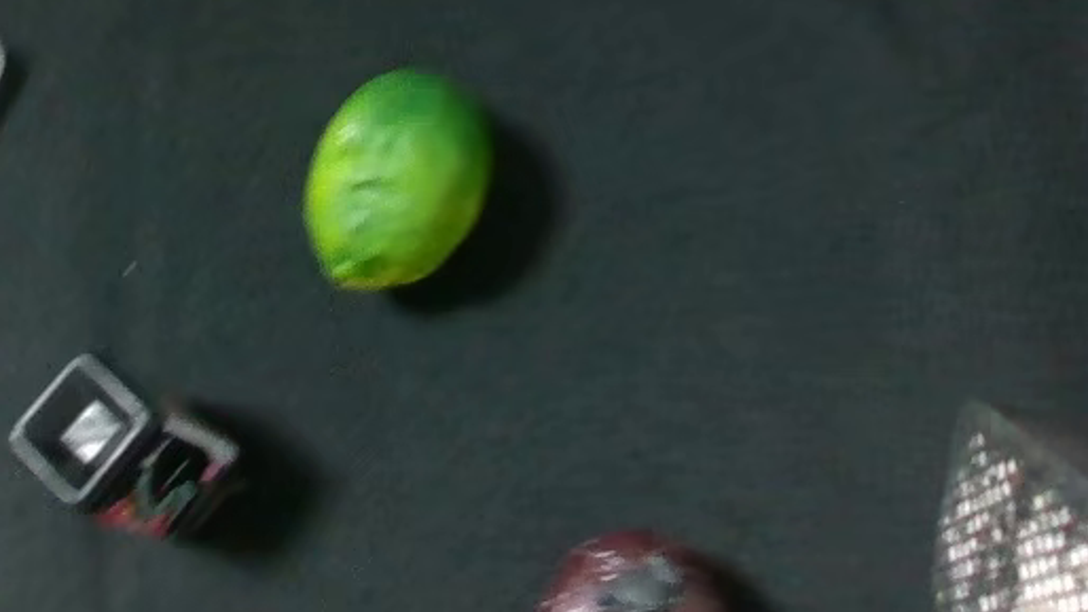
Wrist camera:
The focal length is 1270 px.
Ranked by vertical place in the image, with rank 1 nearest the top edge, which of the maroon ball at (633, 610) or the lime at (399, 176) has the higher-numbered rank?
The maroon ball.
If pixels are streamed from the bottom row upward, does the maroon ball at (633, 610) arrive after the lime at (399, 176)?
No.
